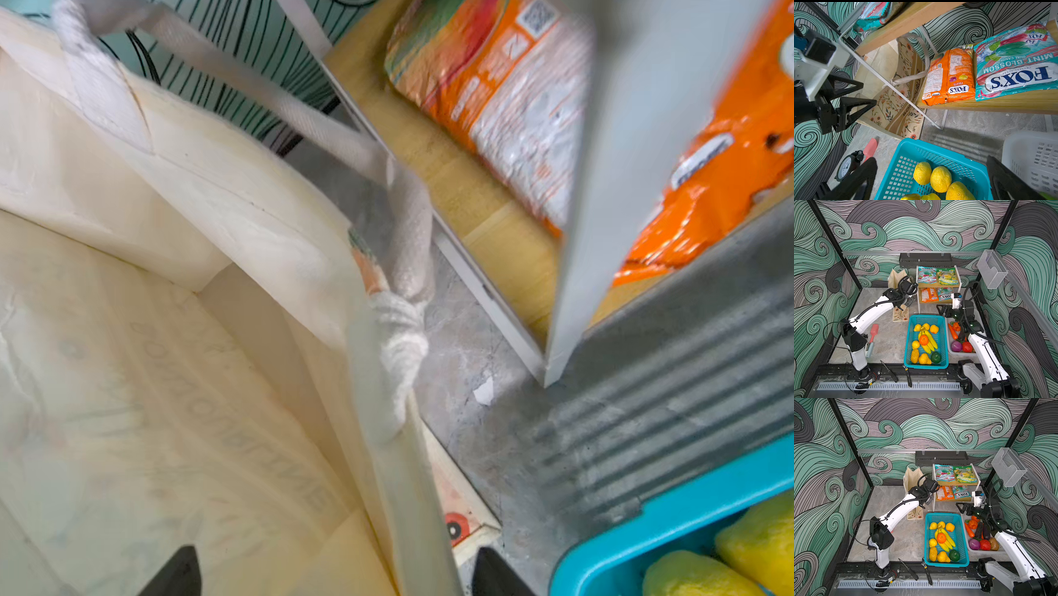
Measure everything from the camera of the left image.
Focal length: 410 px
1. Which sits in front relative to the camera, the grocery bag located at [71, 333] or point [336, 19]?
the grocery bag located at [71, 333]
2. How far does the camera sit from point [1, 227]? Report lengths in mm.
approx. 203 mm
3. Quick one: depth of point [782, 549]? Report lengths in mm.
approx. 231 mm
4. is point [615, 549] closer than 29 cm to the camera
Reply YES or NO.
YES
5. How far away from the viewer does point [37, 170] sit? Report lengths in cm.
approx. 20.5 cm
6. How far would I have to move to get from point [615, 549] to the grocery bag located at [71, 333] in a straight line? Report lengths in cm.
approx. 30.2 cm
